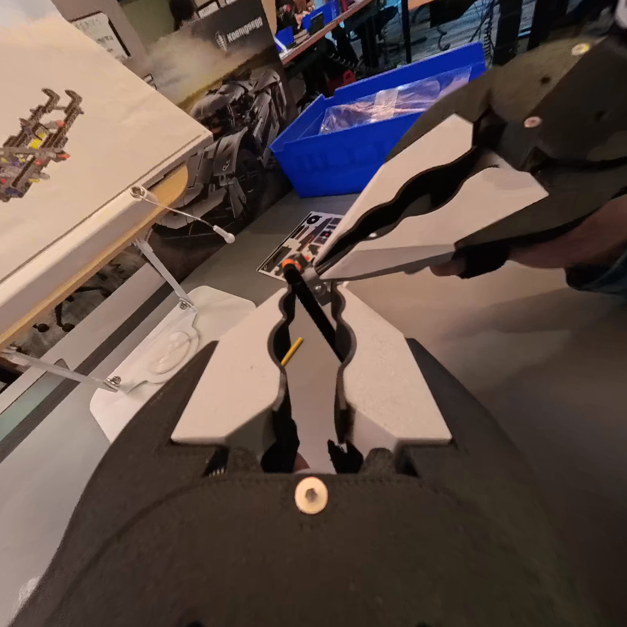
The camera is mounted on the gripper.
Question: How far away from the viewer does the spot at pixel <558, 133> sit? No need to be exact. Say it as you would aloud.
Answer: Eleven centimetres.

Question: Tell me how far into the scene the spot at pixel <401, 339> sits, measured from the camera. No need to be exact. Say it as you would aloud.
Answer: Nine centimetres.

Question: What's the distance from my viewpoint to the spot at pixel <35, 265>? No need to be exact. Say it as you would aloud.
Answer: Twenty centimetres.

